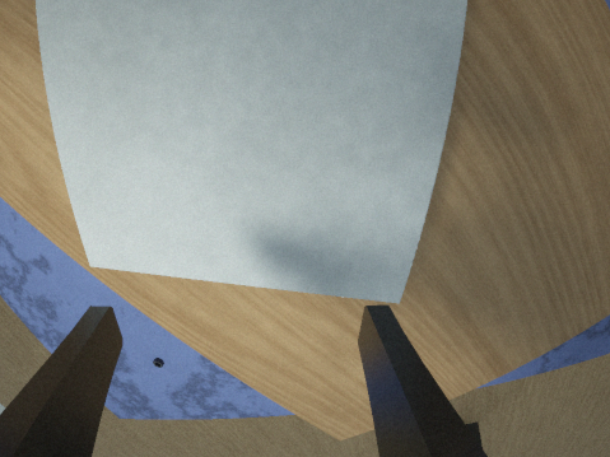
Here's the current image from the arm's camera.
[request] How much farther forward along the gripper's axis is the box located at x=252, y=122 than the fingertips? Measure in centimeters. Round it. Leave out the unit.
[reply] 8
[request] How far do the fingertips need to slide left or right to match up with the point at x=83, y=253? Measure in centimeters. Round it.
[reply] left by 15
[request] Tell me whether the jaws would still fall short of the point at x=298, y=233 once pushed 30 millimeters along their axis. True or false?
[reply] True
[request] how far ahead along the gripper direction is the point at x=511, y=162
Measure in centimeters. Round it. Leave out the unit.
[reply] 10
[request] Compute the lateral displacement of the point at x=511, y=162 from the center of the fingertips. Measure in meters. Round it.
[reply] right by 0.15
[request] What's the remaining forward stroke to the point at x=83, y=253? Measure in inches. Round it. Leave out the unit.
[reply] 6
